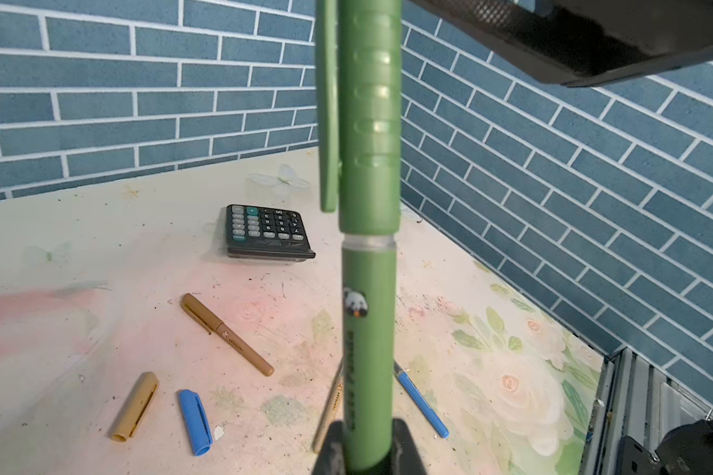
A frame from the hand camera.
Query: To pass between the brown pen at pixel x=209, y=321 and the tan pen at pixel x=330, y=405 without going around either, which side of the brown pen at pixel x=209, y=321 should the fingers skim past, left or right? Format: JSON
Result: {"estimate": "right"}
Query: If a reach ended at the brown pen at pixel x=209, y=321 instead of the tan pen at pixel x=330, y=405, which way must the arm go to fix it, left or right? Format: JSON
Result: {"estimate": "right"}
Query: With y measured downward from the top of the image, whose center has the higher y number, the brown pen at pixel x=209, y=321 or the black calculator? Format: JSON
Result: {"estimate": "the brown pen"}
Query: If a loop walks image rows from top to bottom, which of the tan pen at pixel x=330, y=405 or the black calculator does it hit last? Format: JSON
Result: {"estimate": "the tan pen"}
